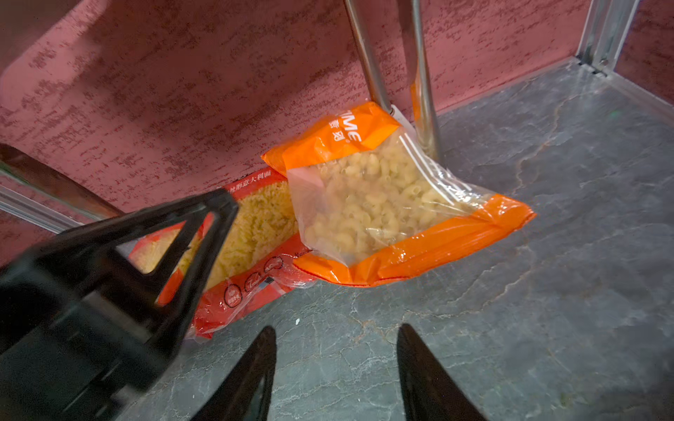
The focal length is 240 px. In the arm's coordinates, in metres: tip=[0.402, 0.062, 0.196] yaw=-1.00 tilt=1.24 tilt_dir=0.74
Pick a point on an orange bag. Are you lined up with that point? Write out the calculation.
Orange bag: at (383, 196)
Where the gripper would land, going straight down: (423, 391)
Offset right in the image ≈ 0.019 m (as if seen from straight overhead; perspective puts the point's pixel left of the landing spot)
Offset up in the image ≈ 0.124 m
Image right, in the arm's axes = (cos(yaw), sin(yaw)) = (cos(-1.00), sin(-1.00)) = (0.540, -0.841)
Image up, in the arm's axes = (-sin(yaw), cos(yaw)) = (0.841, 0.540)
Move = offset right · image right + offset up · image up = 0.019 · (0.540, -0.841) + 0.124 · (0.841, 0.540) = (0.115, 0.051) m
Target = tip + move = (0.402, 0.062) + (0.115, 0.051) = (0.517, 0.113) m
Distance to move = √(0.115² + 0.051²) = 0.126 m
Lined up (within 0.02 m)? 0.126 ≥ 0.02, so no
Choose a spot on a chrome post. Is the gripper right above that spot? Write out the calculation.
Chrome post: at (425, 109)
Where the gripper would land, going straight down: (423, 391)
Offset right in the image ≈ 0.072 m
Offset up in the image ≈ 0.147 m
Image right, in the arm's axes = (cos(yaw), sin(yaw)) = (cos(-1.00), sin(-1.00)) = (0.540, -0.841)
Image up, in the arm's axes = (-sin(yaw), cos(yaw)) = (0.841, 0.540)
Move = offset right · image right + offset up · image up = 0.072 · (0.540, -0.841) + 0.147 · (0.841, 0.540) = (0.163, 0.019) m
Target = tip + move = (0.402, 0.062) + (0.163, 0.019) = (0.565, 0.081) m
Distance to move = √(0.163² + 0.019²) = 0.164 m
Lined up (within 0.02 m)? 0.164 ≥ 0.02, so no
